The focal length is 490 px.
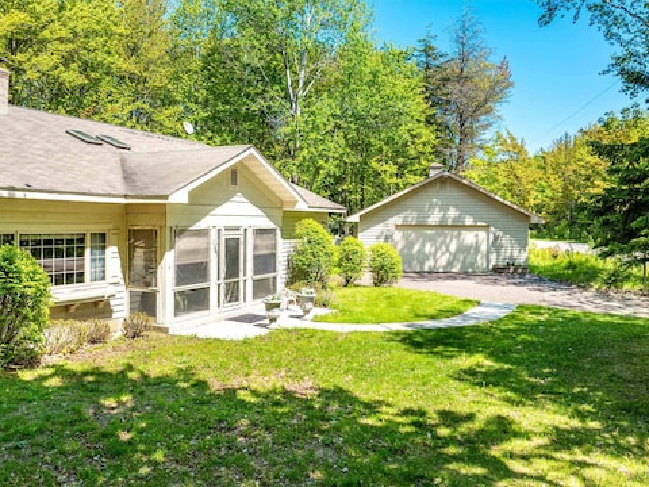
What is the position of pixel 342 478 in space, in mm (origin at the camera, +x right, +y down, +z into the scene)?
(151, 2027, 4292)

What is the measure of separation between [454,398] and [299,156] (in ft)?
63.2

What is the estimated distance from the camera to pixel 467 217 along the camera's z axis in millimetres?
23593

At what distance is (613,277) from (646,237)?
11.8 m

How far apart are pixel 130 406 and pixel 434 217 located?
64.7ft

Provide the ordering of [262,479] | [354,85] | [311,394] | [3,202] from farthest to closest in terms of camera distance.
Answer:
[354,85] > [3,202] > [311,394] > [262,479]

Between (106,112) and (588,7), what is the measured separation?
22.8 m

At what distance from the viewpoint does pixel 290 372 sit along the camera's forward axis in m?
7.43

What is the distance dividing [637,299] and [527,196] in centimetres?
2057

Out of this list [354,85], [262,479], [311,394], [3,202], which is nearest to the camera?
[262,479]

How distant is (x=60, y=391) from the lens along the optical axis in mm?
6123

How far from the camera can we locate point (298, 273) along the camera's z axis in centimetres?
1512

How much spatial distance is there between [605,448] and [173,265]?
25.3ft

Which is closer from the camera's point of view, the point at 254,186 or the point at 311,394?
the point at 311,394

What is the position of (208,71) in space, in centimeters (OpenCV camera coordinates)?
(-660, -981, 2764)

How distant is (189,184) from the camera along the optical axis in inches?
372

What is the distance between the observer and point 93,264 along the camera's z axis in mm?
9360

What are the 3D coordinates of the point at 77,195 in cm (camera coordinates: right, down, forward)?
(-435, -85, 837)

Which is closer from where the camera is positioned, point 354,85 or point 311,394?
point 311,394

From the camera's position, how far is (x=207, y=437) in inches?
195

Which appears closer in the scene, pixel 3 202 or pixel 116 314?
pixel 3 202

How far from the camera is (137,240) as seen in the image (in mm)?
10022

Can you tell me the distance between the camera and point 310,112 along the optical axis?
25083 mm
